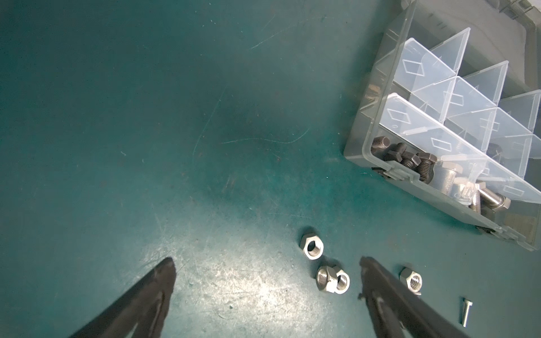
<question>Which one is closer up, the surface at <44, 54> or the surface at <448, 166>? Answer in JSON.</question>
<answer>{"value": "surface at <44, 54>"}</answer>
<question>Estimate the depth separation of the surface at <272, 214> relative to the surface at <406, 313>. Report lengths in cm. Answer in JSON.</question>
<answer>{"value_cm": 15.0}</answer>
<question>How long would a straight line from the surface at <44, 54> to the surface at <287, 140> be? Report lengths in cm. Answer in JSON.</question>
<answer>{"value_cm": 24.2}</answer>
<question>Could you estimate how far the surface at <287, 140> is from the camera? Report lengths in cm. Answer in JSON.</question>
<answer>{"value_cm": 22.5}</answer>
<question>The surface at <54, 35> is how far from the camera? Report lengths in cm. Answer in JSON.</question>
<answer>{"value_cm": 17.4}</answer>
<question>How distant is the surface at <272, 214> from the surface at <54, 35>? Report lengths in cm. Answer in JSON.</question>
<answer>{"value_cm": 26.4}</answer>
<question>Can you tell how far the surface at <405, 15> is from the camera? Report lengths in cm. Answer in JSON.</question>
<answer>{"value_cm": 22.5}</answer>
